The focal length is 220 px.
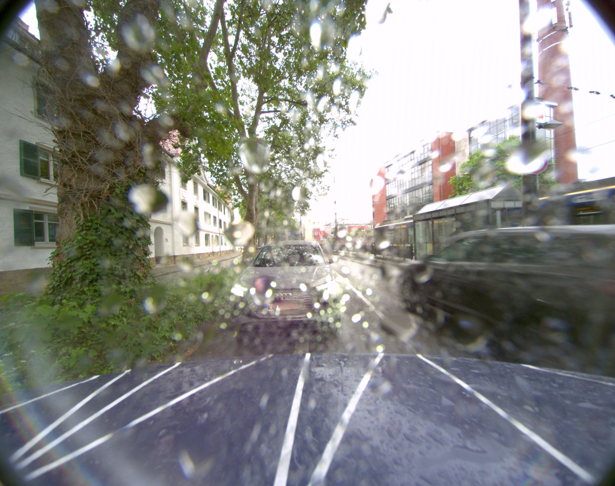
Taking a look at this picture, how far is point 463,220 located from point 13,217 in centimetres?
1813

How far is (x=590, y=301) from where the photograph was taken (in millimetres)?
1715

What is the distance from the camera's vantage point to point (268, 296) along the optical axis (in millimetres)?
3171

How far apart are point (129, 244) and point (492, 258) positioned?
5.04 m

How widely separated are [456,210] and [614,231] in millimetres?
4183

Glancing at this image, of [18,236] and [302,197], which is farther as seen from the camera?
[302,197]

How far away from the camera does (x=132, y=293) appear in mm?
3229

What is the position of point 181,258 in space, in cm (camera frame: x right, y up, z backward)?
(-1235, -129, -2104)

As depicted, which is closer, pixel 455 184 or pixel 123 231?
pixel 123 231

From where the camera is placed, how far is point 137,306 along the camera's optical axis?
10.4 ft

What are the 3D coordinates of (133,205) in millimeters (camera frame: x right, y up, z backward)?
(-2671, 601, -3286)

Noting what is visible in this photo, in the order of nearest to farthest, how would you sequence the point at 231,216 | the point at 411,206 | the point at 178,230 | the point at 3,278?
the point at 3,278, the point at 178,230, the point at 411,206, the point at 231,216

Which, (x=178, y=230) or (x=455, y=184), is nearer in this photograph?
(x=178, y=230)

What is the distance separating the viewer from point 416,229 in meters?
11.6

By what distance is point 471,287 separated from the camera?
9.56 ft

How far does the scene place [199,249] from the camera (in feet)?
84.0

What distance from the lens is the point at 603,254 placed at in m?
1.75

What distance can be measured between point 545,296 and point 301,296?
8.50 feet

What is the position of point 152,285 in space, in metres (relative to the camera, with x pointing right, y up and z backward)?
(-2.58, -0.65, -3.57)

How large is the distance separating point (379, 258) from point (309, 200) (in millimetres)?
7707

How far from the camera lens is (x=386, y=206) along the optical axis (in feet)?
151

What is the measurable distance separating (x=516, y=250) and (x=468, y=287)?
737 millimetres

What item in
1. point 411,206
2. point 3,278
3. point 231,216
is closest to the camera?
point 3,278
